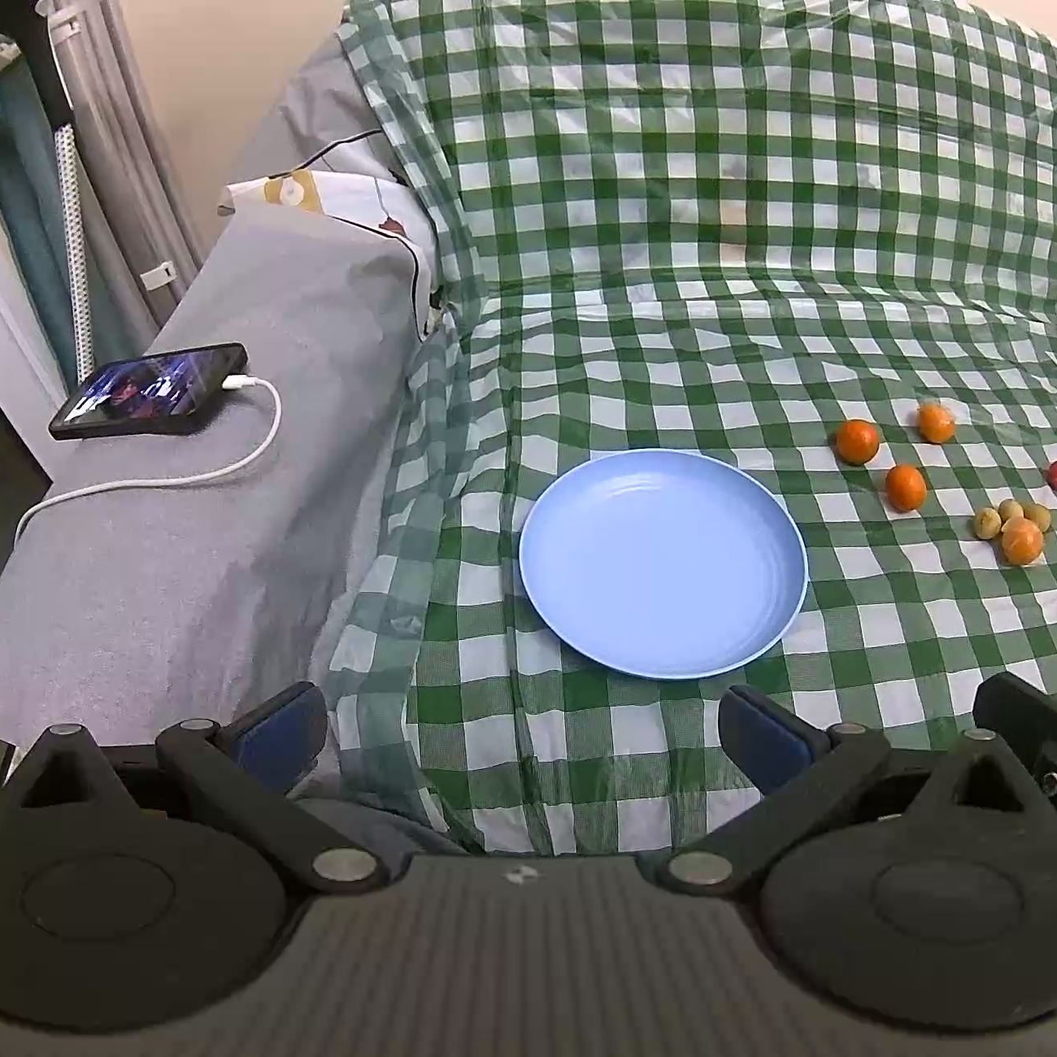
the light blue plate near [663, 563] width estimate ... 19.4 centimetres.
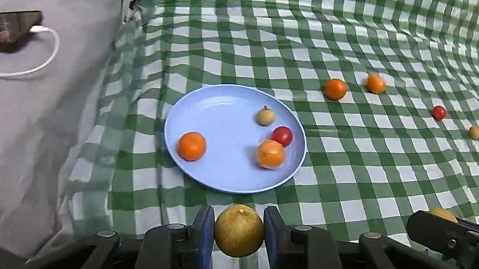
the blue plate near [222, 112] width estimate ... 19.5 centimetres.
